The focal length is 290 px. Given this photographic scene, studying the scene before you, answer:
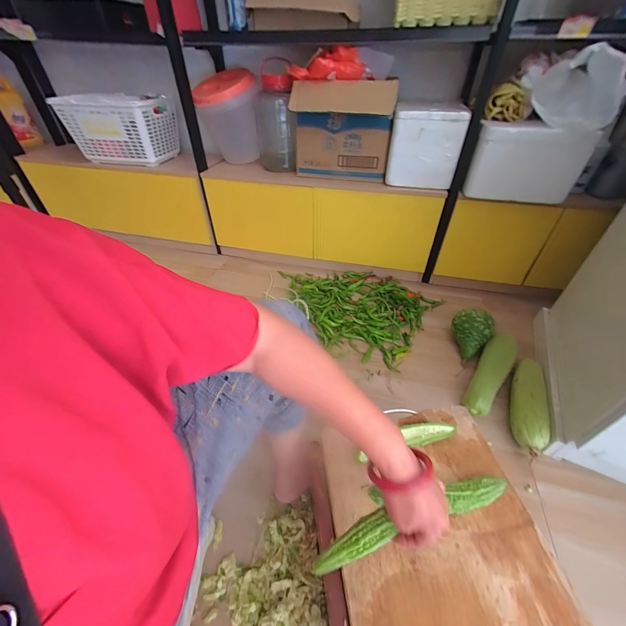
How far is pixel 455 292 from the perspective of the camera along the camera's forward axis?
1.192m

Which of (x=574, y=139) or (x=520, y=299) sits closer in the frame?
(x=574, y=139)

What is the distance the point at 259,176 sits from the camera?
3.949ft

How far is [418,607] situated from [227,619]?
1.216ft

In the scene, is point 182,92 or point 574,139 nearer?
point 574,139

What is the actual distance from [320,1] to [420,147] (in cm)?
56.8

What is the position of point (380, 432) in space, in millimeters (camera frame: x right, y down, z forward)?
(75, 133, 321)

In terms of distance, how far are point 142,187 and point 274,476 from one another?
4.403ft

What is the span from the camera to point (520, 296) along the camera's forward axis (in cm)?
112.9

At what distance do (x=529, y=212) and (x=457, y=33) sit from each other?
1.892 ft

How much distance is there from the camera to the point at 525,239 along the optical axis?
1.024 meters

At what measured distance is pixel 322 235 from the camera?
126.5cm

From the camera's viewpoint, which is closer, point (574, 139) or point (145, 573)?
point (145, 573)

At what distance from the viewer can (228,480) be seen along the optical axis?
69.5 centimetres

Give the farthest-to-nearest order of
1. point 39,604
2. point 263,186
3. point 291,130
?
1. point 263,186
2. point 291,130
3. point 39,604

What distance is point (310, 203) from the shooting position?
3.887ft

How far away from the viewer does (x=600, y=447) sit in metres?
0.614

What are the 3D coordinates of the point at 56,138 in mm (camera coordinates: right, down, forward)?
(-1337, -911, 1498)

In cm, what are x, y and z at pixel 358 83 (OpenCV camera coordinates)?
(14.2, -71.9, 90.1)

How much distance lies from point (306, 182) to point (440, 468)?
103.8 centimetres

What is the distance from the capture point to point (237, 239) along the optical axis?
1.367m

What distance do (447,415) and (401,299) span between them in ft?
2.072

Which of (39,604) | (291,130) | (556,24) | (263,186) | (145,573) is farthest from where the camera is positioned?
(263,186)
